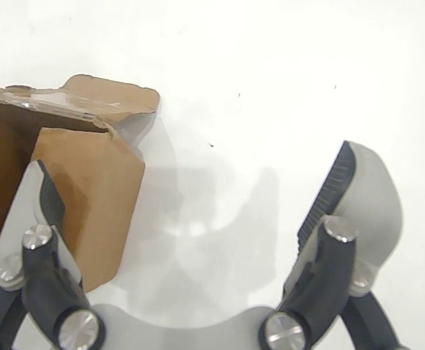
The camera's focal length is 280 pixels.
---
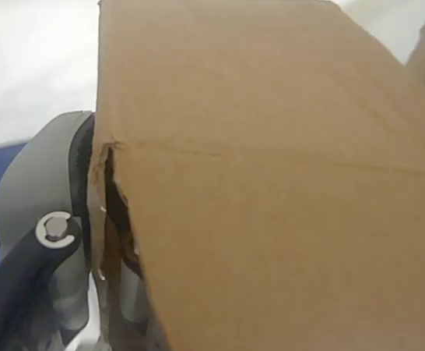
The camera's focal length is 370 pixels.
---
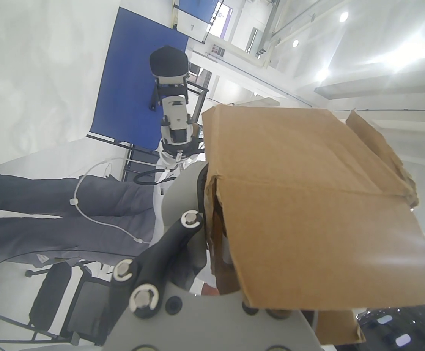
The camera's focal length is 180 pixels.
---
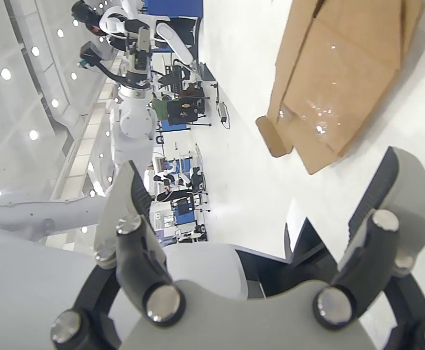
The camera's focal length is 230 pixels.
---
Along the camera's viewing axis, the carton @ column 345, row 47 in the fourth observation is 13 cm out.
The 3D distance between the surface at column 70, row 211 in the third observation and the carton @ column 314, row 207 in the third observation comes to 106 cm.
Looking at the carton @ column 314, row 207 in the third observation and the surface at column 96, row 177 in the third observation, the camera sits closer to the carton @ column 314, row 207 in the third observation.
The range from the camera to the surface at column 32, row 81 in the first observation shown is 21 cm.
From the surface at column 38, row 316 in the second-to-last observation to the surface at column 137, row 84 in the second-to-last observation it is 133 cm.
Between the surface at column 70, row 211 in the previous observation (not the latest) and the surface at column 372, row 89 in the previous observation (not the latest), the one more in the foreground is the surface at column 70, row 211 in the previous observation (not the latest).
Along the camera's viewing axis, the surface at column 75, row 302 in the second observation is 8 cm out.
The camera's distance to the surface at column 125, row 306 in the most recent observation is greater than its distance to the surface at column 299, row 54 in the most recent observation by 27 cm.
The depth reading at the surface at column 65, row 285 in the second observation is 8 cm.
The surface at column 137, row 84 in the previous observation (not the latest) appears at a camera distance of 59 cm.
